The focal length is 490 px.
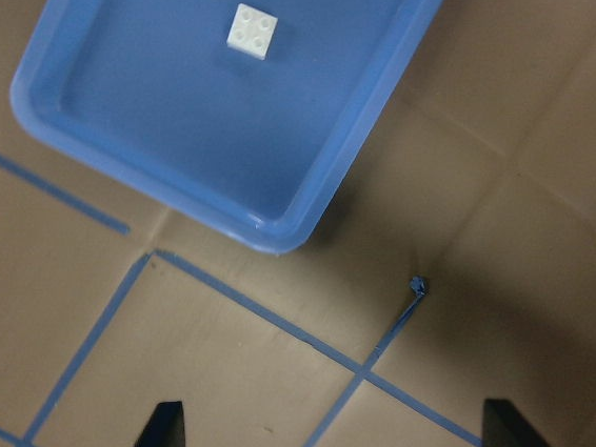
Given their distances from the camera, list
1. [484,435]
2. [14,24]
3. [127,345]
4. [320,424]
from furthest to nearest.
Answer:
1. [320,424]
2. [127,345]
3. [14,24]
4. [484,435]

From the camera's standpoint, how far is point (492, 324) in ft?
1.577

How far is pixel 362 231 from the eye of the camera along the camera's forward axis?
1.486 feet

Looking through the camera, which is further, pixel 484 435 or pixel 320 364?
pixel 320 364

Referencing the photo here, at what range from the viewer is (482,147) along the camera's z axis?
44.7 centimetres

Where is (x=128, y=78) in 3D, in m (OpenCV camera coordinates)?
(-0.142, -0.122, 0.411)

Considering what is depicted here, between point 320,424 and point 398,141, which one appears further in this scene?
point 320,424

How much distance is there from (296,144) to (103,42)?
7.07 inches

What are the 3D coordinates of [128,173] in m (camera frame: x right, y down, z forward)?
(-0.136, -0.041, 0.394)

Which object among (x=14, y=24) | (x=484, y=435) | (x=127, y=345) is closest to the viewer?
(x=484, y=435)

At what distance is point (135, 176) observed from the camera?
395 millimetres

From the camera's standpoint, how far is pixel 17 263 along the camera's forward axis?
434mm

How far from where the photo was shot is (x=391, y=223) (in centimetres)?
45.4

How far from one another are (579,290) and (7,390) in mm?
559

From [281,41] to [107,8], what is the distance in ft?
0.470

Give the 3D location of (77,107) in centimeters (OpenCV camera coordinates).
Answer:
(-18.5, -9.7, 41.1)

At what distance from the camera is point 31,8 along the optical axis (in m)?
0.397

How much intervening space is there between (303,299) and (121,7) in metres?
0.295

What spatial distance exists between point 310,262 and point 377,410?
0.171 meters

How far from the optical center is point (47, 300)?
0.442 metres

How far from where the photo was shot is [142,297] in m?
0.448

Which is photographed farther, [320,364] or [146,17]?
[320,364]
